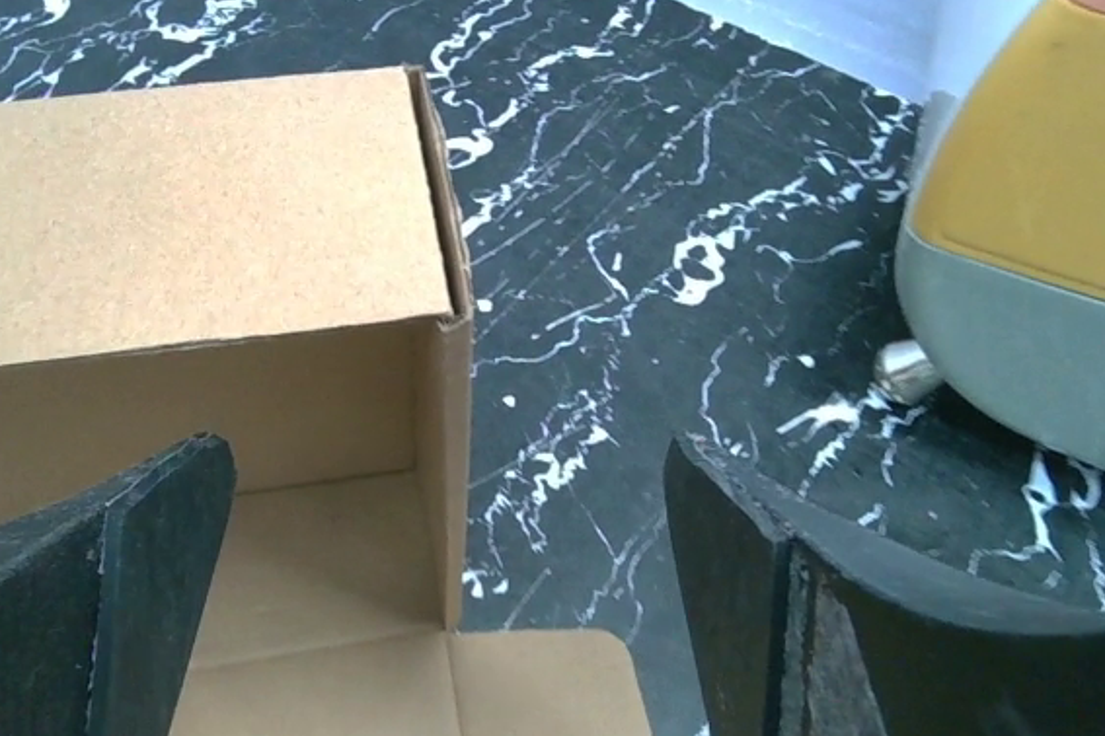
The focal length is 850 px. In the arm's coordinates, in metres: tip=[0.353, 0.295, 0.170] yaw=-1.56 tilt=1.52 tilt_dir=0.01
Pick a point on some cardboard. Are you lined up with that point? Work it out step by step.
Cardboard: pixel (0, 291)
Where the gripper would land if lowered straight down: (450, 694)
Gap right in the image ~ -0.067 m
Gap up in the image ~ 0.009 m
Image right, in the arm's axes = (cos(yaw), sin(yaw)) = (cos(-1.56), sin(-1.56)) = (0.011, -1.000)
Image up, in the arm's axes = (-sin(yaw), cos(yaw)) = (1.000, 0.011)
Move = gap right * image right + gap up * image up = -0.067 * (0.011, -1.000) + 0.009 * (1.000, 0.011) = (0.008, 0.067) m
Goal = tip + move = (0.353, 0.295) + (0.008, 0.067) = (0.361, 0.362) m
Distance to move = sqrt(0.008**2 + 0.067**2) = 0.067 m
Lined up (within 0.02 m)? 0.067 >= 0.02, so no
